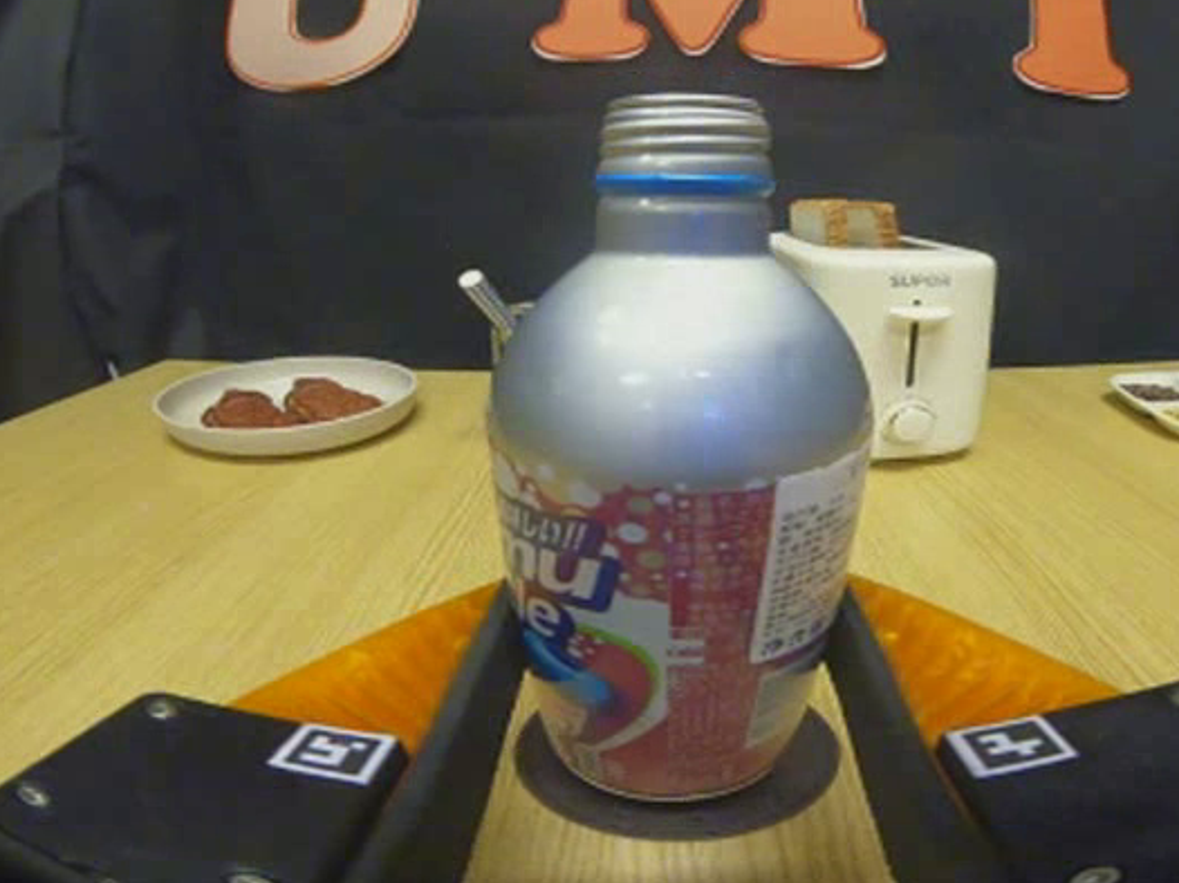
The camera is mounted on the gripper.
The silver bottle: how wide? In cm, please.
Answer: 5.9cm.
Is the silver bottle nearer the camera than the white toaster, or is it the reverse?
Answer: The silver bottle.
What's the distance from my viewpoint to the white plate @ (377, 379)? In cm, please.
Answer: 56.7cm.
